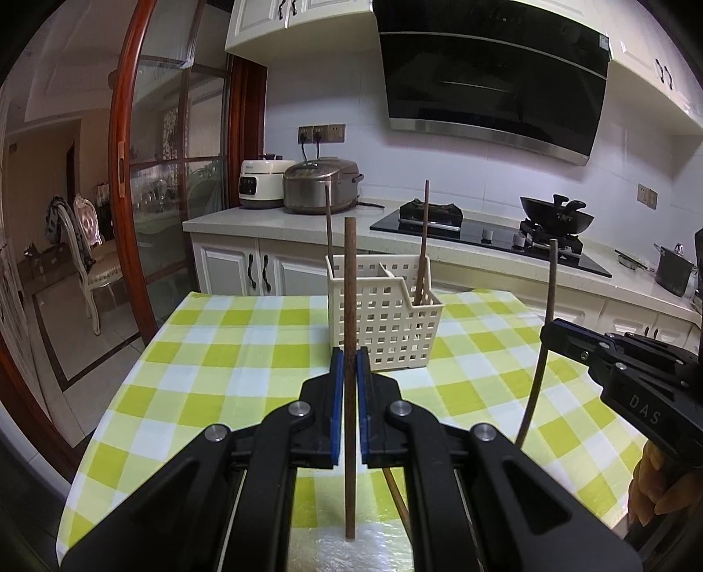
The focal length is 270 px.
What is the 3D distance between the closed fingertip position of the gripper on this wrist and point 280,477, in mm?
83

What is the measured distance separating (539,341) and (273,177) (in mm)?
1102

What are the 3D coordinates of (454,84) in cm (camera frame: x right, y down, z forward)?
(39.2, -77.0, 74.5)

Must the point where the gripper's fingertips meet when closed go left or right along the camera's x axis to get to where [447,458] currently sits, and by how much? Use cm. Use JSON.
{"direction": "right", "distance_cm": 2.4}

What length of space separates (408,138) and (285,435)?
127.1 cm

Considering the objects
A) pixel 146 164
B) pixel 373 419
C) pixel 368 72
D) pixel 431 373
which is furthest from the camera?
pixel 368 72

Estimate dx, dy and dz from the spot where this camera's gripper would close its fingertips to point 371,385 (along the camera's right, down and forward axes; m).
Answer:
(0.007, -0.001, -0.040)

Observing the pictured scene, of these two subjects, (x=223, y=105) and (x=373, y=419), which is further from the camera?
(x=223, y=105)

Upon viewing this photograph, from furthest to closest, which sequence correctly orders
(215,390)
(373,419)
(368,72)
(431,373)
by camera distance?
1. (368,72)
2. (431,373)
3. (215,390)
4. (373,419)

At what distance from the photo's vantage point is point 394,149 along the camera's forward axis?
43.87 inches

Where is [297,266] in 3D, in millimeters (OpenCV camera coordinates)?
(-168, -72, 846)

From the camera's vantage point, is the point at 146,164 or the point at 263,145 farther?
the point at 263,145

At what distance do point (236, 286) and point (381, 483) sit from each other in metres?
0.924

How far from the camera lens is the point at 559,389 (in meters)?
0.316

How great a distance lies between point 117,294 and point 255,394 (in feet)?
6.831

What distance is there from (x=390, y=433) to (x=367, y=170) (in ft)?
4.205

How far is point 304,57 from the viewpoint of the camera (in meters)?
1.028

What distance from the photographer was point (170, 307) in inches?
43.84

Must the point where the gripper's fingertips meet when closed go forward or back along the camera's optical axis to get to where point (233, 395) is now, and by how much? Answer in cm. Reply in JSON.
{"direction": "forward", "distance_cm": 18.2}

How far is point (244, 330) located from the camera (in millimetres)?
449

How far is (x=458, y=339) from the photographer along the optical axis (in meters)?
0.451

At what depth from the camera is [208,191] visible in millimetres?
1230

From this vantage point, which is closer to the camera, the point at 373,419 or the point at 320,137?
the point at 373,419

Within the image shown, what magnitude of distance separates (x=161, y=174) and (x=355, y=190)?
871 millimetres

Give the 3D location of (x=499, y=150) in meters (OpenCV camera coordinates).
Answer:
(0.655, -0.610, 0.947)

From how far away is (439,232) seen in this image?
777 millimetres

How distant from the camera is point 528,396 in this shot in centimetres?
31.4
